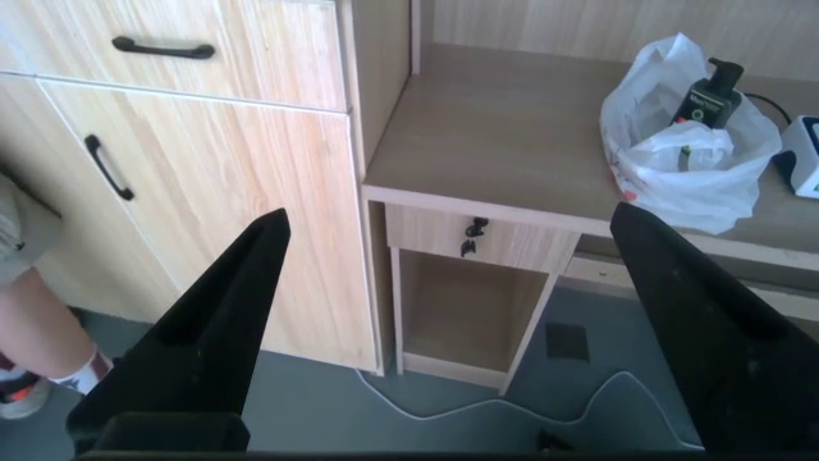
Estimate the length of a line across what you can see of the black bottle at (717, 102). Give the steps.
Actual span ≈ 6.1 cm
Edge pixels: (692, 85), (732, 112)
Apparent span = √((732 - 692)² + (112 - 85)²) = 48 px
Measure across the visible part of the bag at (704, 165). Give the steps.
Actual span ≈ 25.8 cm
Edge pixels: (622, 81), (751, 213)
Apparent span = √((751 - 622)² + (213 - 81)²) = 185 px
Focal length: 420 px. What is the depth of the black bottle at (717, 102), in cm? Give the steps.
Depth = focal length · actual span / apparent span = 420 · 6.1 / 48 = 53.4 cm
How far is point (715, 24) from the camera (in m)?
0.689
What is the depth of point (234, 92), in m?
0.489
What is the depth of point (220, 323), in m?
0.089
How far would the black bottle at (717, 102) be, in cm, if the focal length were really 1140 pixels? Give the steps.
Depth = focal length · actual span / apparent span = 1140 · 6.1 / 48 = 144.9 cm
